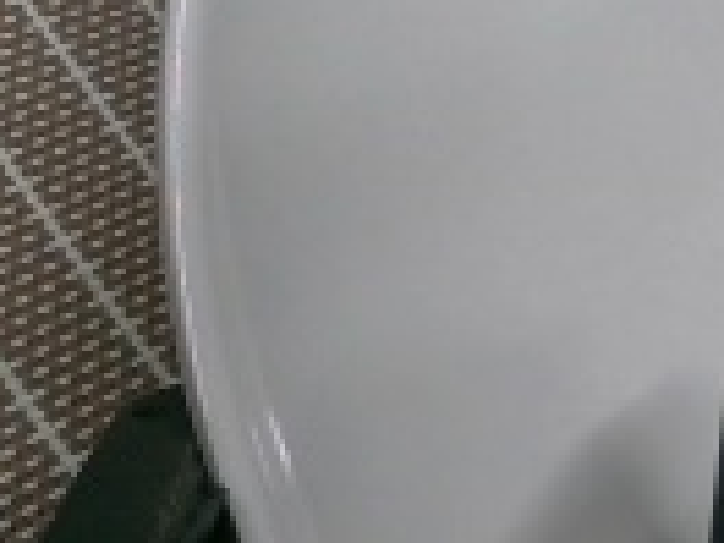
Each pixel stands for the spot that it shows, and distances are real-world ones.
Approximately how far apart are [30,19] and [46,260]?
0.032 metres

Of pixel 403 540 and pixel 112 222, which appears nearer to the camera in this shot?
pixel 403 540

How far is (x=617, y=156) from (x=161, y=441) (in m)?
0.057

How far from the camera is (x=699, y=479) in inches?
3.92

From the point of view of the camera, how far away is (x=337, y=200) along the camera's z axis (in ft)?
0.328

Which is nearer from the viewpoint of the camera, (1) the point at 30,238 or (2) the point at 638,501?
(2) the point at 638,501

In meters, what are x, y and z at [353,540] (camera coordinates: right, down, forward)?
(-0.001, 0.020, 0.087)

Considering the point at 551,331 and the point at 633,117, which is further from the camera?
the point at 633,117

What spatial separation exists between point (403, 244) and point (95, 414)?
1.45 inches

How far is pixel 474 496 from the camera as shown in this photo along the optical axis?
9.2cm

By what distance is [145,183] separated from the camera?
0.433ft

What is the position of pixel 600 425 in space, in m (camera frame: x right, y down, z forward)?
(0.020, 0.013, 0.099)

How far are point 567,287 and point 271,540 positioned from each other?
38mm

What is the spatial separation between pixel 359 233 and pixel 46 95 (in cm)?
5.2

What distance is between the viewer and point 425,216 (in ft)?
0.336

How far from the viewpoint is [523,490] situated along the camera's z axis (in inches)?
3.69

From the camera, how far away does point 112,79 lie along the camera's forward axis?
13.8 centimetres

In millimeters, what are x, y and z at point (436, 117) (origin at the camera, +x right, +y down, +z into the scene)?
(7, -13, 109)

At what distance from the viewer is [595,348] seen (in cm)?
10.3

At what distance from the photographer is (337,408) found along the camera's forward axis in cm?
9.2
